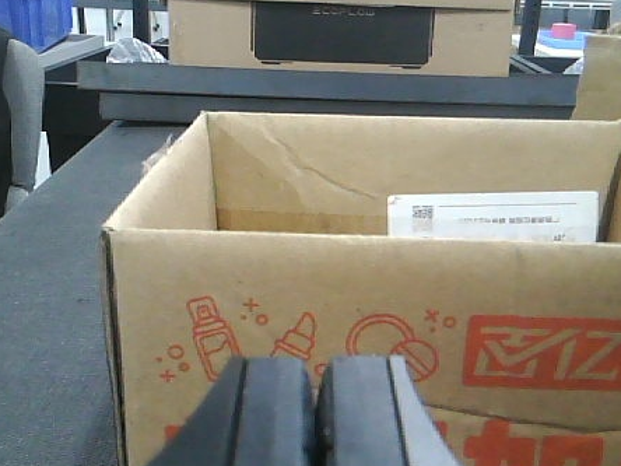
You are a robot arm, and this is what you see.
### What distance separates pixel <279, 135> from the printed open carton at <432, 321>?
about 6.5 inches

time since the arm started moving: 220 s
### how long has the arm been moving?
the arm has been moving for 220 s.

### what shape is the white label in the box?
a rectangle

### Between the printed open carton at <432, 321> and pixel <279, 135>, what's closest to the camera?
the printed open carton at <432, 321>

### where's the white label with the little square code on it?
inside the open cardboard box

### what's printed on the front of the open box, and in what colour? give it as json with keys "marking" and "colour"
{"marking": "outline drawings of bottles and tubes, plus block lettering", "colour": "red"}

